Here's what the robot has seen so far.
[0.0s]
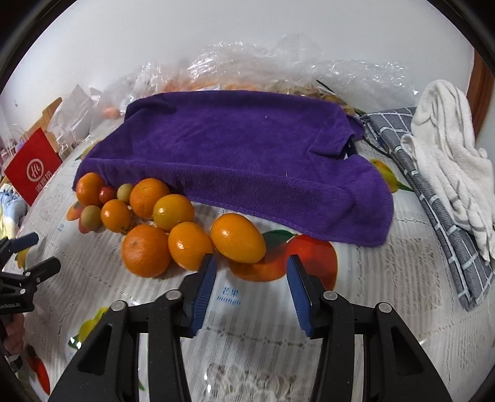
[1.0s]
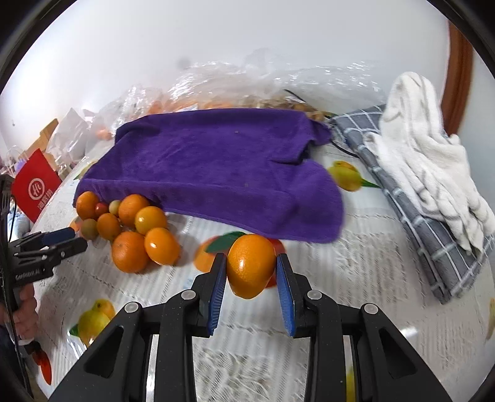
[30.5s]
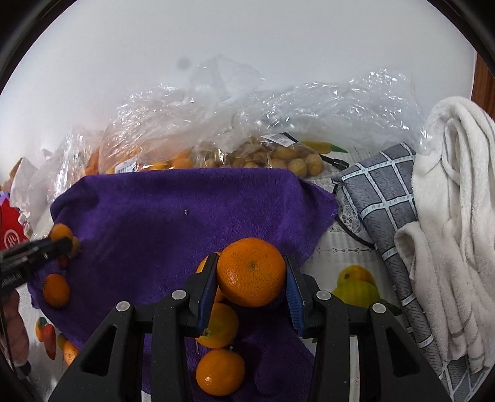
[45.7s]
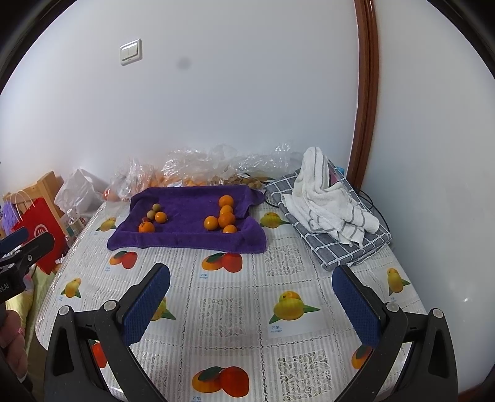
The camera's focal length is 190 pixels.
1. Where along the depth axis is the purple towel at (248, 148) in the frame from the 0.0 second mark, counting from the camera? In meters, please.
0.216 metres
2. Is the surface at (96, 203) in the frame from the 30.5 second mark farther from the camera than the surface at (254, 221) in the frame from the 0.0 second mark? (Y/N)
Y
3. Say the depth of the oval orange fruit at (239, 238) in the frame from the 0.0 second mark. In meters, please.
0.126 metres
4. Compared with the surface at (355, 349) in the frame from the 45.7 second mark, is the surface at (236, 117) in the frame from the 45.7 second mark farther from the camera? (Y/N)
Y
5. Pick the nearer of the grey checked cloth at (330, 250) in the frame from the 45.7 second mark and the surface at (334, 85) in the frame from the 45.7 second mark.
the grey checked cloth at (330, 250) in the frame from the 45.7 second mark
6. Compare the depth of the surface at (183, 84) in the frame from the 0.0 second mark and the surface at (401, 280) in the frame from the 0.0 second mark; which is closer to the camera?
the surface at (401, 280) in the frame from the 0.0 second mark
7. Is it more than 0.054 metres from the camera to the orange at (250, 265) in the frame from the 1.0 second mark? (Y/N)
Y
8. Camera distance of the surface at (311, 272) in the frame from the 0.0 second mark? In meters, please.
0.131 metres
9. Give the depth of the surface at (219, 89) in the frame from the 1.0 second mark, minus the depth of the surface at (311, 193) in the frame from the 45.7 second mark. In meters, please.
-0.095 metres
